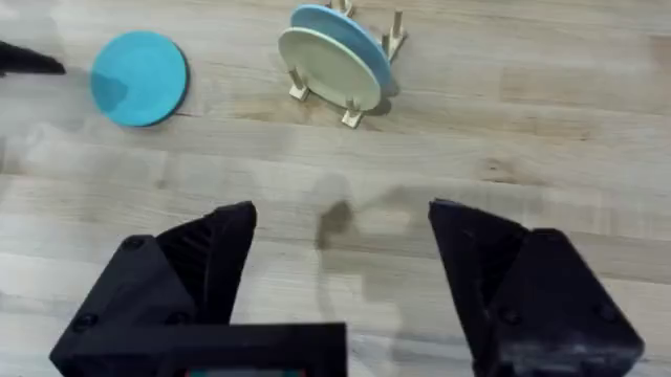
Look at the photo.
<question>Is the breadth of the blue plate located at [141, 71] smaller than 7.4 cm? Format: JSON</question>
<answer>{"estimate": false}</answer>
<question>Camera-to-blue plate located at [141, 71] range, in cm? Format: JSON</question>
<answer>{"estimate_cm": 45.3}</answer>
